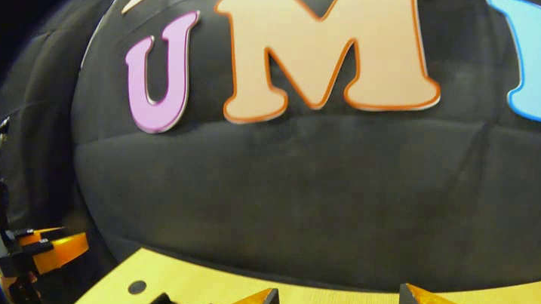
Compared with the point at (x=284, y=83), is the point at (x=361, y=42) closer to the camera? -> yes
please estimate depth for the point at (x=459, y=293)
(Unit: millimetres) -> 284 mm
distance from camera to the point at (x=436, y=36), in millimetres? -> 272 mm
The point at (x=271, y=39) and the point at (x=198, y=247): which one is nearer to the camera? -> the point at (x=271, y=39)
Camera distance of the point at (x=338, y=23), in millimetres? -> 324 mm
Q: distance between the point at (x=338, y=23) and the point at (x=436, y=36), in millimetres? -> 143 mm
